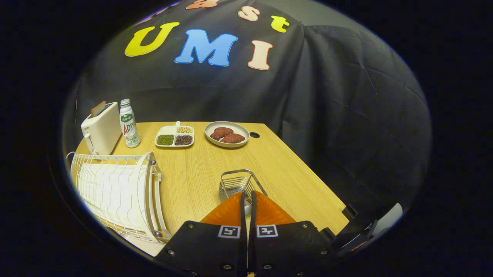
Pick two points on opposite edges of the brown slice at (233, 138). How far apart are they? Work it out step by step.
Real span ≈ 8.7 cm
Opposite edges: (223, 138), (244, 138)
Span in pixels = 244 - 223 = 21 px
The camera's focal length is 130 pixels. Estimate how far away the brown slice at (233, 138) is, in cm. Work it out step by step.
Distance from the camera = focal length × real span / span in pixels = 130 × 8.7 / 21 = 53.9 cm
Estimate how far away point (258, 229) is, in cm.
6.6
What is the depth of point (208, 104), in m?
0.735
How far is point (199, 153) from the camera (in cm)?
40.3
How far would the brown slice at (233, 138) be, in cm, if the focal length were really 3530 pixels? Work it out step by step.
Distance from the camera = focal length × real span / span in pixels = 3530 × 8.7 / 21 = 1462.4 cm
